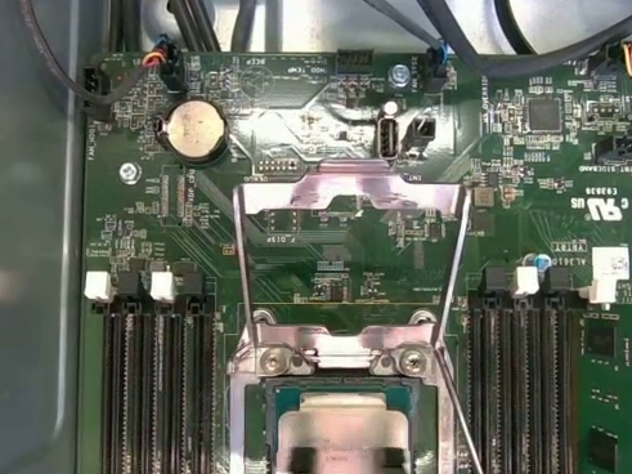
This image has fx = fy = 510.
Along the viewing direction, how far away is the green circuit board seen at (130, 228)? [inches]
7.0
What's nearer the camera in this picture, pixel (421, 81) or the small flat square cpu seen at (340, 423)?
small flat square cpu seen at (340, 423)
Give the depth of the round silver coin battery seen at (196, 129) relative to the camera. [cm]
17.6
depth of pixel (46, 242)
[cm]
16.0
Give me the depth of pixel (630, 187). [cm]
18.0
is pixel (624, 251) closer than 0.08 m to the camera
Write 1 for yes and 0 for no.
0
